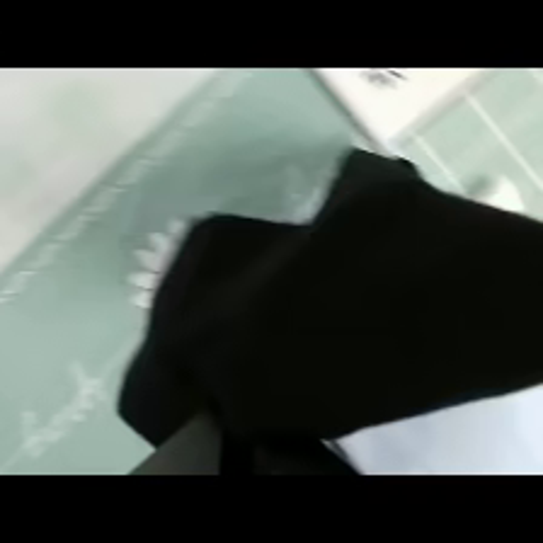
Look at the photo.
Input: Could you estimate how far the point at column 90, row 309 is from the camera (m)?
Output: 0.523 m.
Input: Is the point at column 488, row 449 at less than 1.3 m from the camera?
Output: Yes.
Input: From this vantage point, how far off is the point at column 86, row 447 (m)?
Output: 0.530 m.
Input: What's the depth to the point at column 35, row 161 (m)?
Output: 0.518 m.
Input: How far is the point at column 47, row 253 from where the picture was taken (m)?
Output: 0.522 m.
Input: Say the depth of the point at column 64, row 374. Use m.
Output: 0.527 m.
